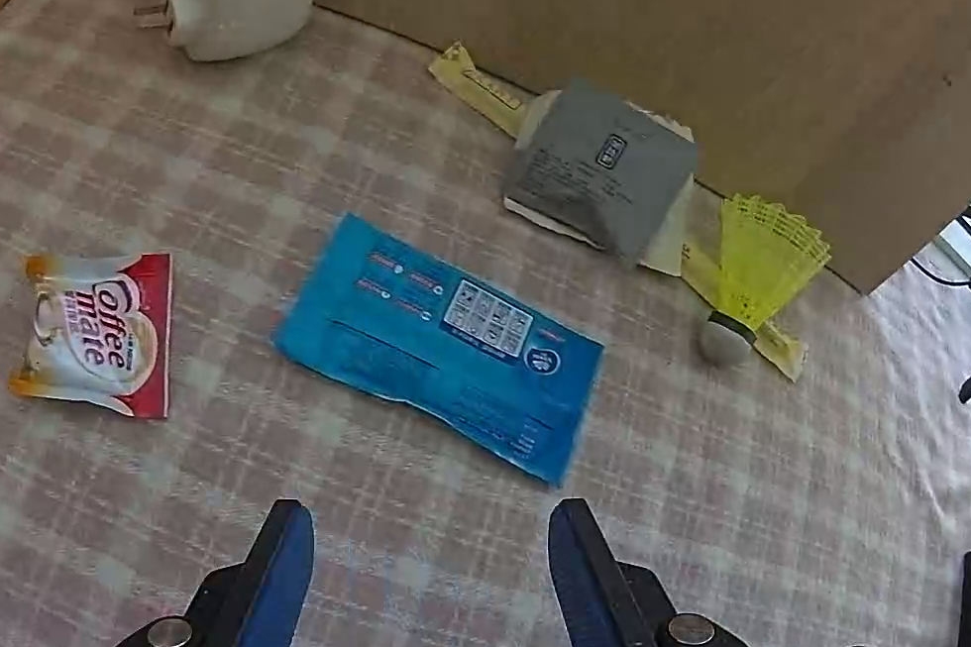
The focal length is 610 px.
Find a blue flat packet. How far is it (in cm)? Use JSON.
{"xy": [445, 344], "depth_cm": 23.8}
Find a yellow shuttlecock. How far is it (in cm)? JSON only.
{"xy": [757, 277], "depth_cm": 26.1}
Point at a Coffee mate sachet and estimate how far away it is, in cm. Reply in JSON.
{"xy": [100, 337], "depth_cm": 19.4}
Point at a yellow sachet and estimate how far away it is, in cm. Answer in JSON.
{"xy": [475, 79], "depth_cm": 28.6}
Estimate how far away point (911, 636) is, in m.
0.27
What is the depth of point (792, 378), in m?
0.29
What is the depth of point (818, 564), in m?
0.26
